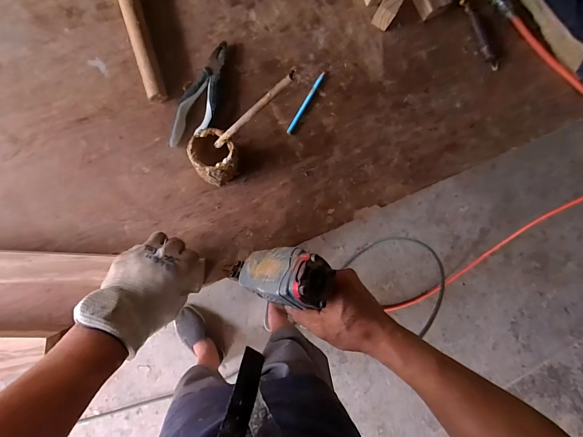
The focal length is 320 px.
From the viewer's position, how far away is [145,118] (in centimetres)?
52.5

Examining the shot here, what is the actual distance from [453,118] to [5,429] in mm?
736

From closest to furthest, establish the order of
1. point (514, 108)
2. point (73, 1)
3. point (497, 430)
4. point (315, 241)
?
1. point (497, 430)
2. point (73, 1)
3. point (514, 108)
4. point (315, 241)

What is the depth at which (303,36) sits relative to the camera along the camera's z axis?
0.572 meters

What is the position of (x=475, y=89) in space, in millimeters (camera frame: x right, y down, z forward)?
(364, -255, 629)

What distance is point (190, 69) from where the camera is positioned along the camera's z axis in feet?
1.760

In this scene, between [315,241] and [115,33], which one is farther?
[315,241]

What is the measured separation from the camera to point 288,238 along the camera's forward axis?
546 mm

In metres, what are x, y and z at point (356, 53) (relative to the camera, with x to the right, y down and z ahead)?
(0.121, -0.310, 0.589)

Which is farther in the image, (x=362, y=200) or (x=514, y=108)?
(x=514, y=108)

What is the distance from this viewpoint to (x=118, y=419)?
126.2cm

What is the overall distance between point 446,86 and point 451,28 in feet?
0.398

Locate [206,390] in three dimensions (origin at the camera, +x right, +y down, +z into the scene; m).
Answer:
(-0.178, 0.361, 0.664)

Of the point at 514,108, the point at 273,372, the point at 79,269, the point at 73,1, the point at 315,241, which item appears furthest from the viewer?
the point at 315,241

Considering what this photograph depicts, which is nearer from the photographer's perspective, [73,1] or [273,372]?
[73,1]

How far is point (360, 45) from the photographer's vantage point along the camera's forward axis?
23.21 inches

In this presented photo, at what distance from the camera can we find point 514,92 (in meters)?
0.633

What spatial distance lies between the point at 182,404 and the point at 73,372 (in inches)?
18.10

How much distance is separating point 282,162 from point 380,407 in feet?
4.267

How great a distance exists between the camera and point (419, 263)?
4.878ft

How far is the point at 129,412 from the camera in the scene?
127.0 cm

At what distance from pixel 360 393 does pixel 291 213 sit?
1199 millimetres

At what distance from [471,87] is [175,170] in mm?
588
